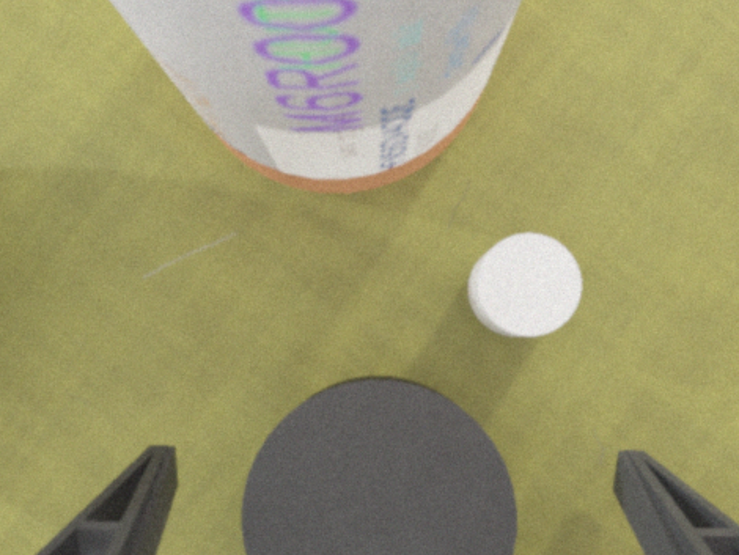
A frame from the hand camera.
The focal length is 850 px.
Could you estimate how far the surface at <121, 274> is from the camera?
roughly 0.16 meters
What's the distance to the cap at pixel <379, 518> from the camera position?
roughly 0.14 meters
What distance is the surface at <543, 326> from the camera at?
roughly 0.15 meters
